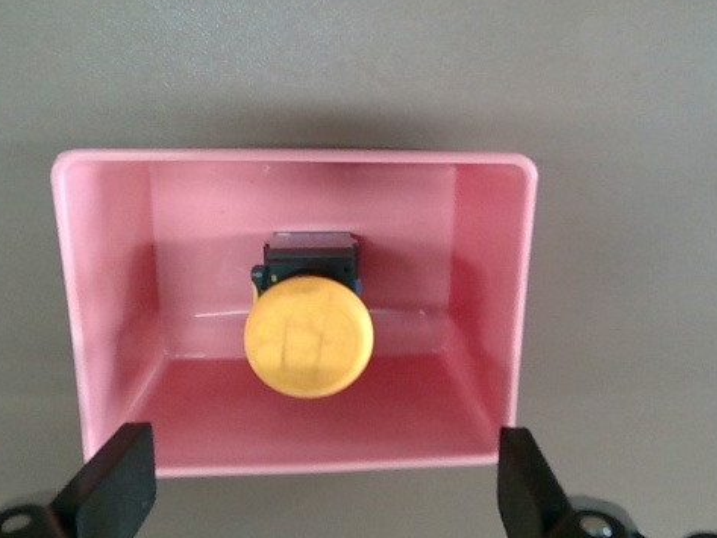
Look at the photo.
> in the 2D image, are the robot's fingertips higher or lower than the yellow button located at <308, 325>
In the 2D image, the robot's fingertips appear lower than the yellow button located at <308, 325>.
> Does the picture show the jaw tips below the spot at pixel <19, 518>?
No.
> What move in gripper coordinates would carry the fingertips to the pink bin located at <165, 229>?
In the gripper frame, the offset from the fingertips to the pink bin located at <165, 229> is 7.4 cm to the left, 4.9 cm up and 8.8 cm forward.
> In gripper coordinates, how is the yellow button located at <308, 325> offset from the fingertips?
Shift 0.7 cm to the left, 3.0 cm up and 1.3 cm forward.
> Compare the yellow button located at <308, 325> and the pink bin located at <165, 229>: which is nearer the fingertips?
It's the yellow button.
